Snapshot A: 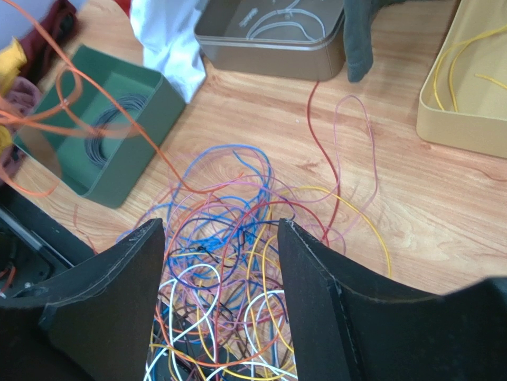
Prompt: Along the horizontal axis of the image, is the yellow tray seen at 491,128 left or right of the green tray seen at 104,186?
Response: right

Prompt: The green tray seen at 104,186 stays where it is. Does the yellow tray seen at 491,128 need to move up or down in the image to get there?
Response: down

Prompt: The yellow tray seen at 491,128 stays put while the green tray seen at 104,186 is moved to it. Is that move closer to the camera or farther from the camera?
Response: closer

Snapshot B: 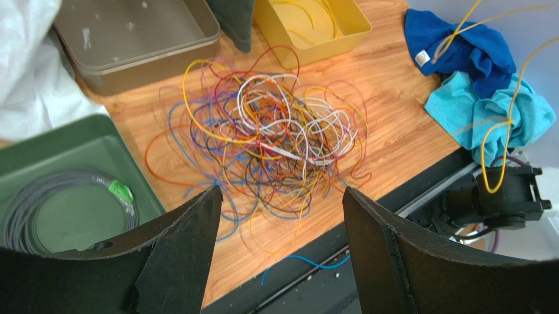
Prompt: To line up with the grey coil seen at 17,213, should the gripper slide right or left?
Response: left

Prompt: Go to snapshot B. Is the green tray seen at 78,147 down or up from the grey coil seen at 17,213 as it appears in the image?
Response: up

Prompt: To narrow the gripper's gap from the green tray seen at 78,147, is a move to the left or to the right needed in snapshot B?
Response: left

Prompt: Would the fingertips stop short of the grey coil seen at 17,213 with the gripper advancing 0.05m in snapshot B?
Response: Yep

